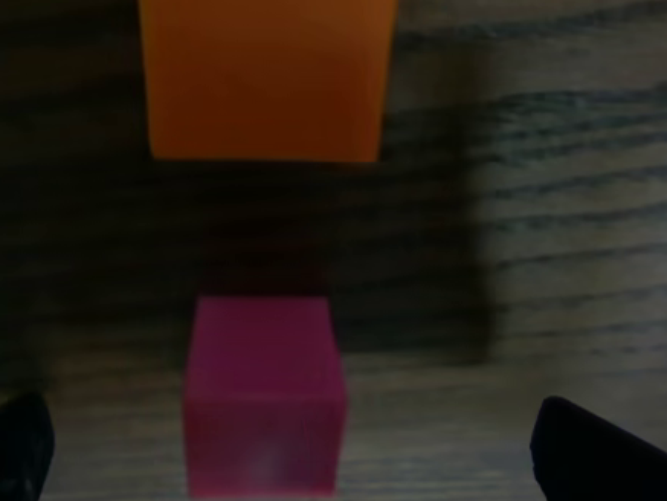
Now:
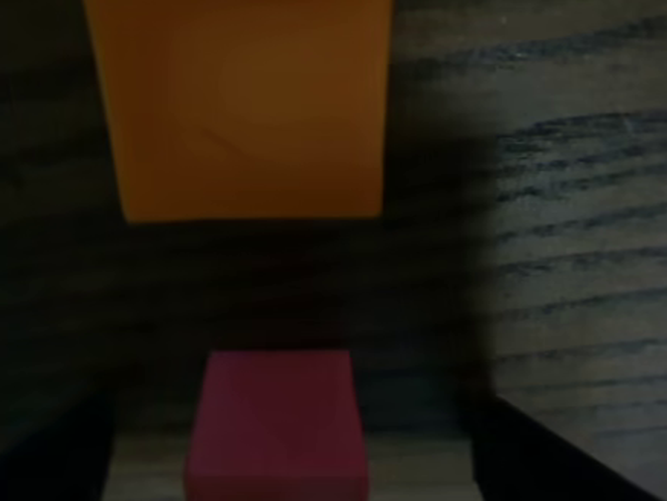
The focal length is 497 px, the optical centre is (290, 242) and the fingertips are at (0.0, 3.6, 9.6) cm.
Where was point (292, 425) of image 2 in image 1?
[279, 360]
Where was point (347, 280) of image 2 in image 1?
[333, 231]
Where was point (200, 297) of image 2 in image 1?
[192, 245]
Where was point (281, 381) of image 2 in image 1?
[267, 323]
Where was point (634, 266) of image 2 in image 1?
[578, 229]
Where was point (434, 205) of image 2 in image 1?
[412, 166]
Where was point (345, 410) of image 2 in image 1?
[329, 348]
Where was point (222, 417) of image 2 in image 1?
[212, 353]
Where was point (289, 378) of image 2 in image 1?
[274, 321]
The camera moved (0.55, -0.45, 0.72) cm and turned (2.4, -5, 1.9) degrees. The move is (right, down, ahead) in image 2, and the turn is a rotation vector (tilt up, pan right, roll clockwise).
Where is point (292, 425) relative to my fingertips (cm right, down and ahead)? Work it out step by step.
In image 1: (279, 360)
Lens distortion: small
Without the rotation = (279, 360) rotated by (-2.4, 5, -1.9) degrees = (327, 382)
Disparity in y = 382 − 425 = -43 px
Pixels from centre = 382 − 242 = 140 px
Depth = (focal length × move down − pixels from centre × move ahead) ÷ disparity = (497 × (-0.45) − 140 × 0.72) ÷ (-43) = (-223.65 − 100.8) ÷ (-43) = -324.45 ÷ (-43) = 7.5 cm
Right of the camera = (x − centre x) × depth ÷ focal length = (292 − 290) × 7.5 ÷ 497 = 0.0 cm
Down from the camera = (y − centre y) × depth ÷ focal length = (425 − 242) × 7.5 ÷ 497 = 2.8 cm
From the fingertips = (right, down, depth) − fingertips = (0.0, 2.8, 7.5) − (0.0, 3.6, 9.6) = (0.0, -0.8, -2.1) cm
If I closed now, would that point be between the fingertips? maybe
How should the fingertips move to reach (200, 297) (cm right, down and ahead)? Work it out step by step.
In image 1: (192, 245)
Lens distortion: small
Without the rotation = (192, 245) rotated by (-2.4, 5, -1.9) degrees = (237, 268)
Disparity in x = 237 − 200 = 37 px
Pixels from centre = 237 − 290 = -53 px
Depth = (focal length × move right − pixels from centre × move ahead) ÷ disparity = (497 × 0.55 − (-53) × 0.72) ÷ 37 = (273.35 − (-38.16)) ÷ 37 = 311.51 ÷ 37 = 8.4 cm
Right of the camera = (x − centre x) × depth ÷ focal length = (200 − 290) × 8.4 ÷ 497 = -1.5 cm
Down from the camera = (y − centre y) × depth ÷ focal length = (297 − 242) × 8.4 ÷ 497 = 0.9 cm
From the fingertips = (right, down, depth) − fingertips = (-1.5, 0.9, 8.4) − (0.0, 3.6, 9.6) = (-1.5, -2.7, -1.2) cm
If I closed now, would that point be between the fingertips? no
